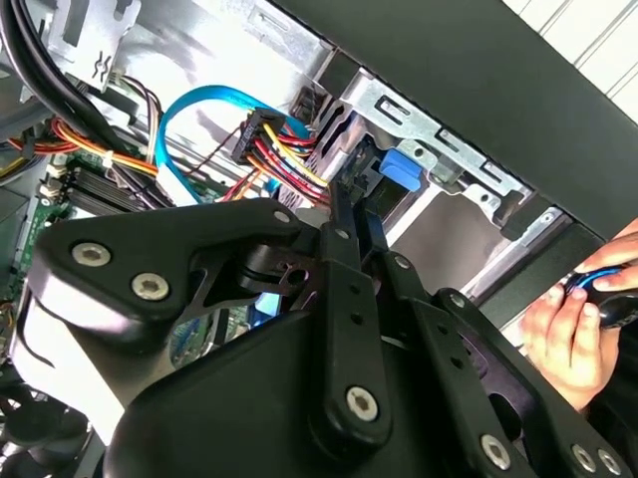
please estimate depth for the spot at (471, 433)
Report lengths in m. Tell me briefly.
The camera sees the spot at (471, 433) at a depth of 0.07 m.
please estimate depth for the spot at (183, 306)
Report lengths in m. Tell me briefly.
The camera sees the spot at (183, 306) at a depth of 0.07 m.
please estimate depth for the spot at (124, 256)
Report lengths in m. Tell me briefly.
The camera sees the spot at (124, 256) at a depth of 0.07 m.
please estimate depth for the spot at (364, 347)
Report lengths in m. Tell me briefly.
The camera sees the spot at (364, 347) at a depth of 0.08 m.
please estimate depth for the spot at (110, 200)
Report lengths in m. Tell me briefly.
The camera sees the spot at (110, 200) at a depth of 0.31 m.
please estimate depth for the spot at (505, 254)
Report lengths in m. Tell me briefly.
The camera sees the spot at (505, 254) at a depth of 0.17 m.
